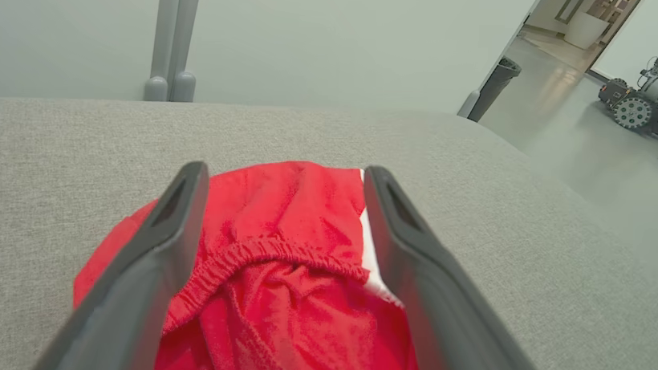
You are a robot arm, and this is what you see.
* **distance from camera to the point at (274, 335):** 14.4 centimetres.
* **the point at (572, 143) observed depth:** 220.8 centimetres.
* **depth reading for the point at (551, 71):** 352.4 centimetres.
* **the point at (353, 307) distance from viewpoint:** 17.2 centimetres.
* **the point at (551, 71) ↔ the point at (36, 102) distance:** 397.4 centimetres.
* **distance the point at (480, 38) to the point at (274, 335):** 108.8 centimetres.
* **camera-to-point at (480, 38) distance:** 105.1 centimetres.
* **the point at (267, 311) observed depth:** 15.1 centimetres.
